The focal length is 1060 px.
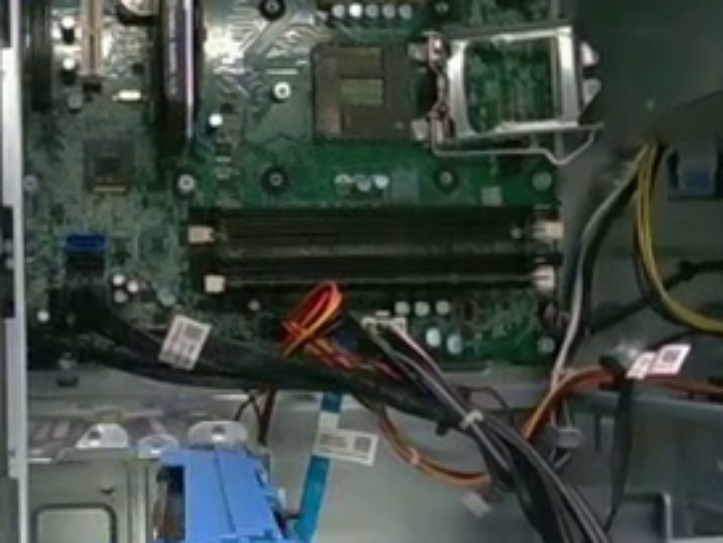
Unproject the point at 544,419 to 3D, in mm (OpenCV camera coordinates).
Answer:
(75, 63, 460)

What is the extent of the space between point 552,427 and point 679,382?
2.74 inches

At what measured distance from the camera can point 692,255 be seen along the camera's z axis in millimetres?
512

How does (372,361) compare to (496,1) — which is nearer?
(372,361)

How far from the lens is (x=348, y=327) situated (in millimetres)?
420

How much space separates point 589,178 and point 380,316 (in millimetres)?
122

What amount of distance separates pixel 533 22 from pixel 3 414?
293 mm

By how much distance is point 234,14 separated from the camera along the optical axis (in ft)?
1.496

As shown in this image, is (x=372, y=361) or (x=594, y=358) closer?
(x=372, y=361)

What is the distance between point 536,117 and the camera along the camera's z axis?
0.484m

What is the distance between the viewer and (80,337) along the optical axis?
15.70 inches

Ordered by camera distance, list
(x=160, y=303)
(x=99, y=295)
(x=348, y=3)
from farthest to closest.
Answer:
(x=348, y=3), (x=160, y=303), (x=99, y=295)

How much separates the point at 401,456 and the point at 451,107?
0.151 metres

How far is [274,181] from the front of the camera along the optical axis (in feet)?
1.494

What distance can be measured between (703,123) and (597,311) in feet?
0.320

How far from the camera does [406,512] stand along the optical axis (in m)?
0.481

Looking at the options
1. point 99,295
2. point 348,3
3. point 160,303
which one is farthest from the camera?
point 348,3

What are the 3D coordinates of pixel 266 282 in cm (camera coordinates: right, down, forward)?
(-4.0, 0.4, 43.7)

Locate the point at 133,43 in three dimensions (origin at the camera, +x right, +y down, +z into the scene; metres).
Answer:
(-0.096, -0.097, 0.441)

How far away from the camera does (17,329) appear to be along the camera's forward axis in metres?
0.284

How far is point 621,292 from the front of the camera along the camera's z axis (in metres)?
0.500

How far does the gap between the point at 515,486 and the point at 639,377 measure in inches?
2.41

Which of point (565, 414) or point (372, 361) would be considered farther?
point (565, 414)
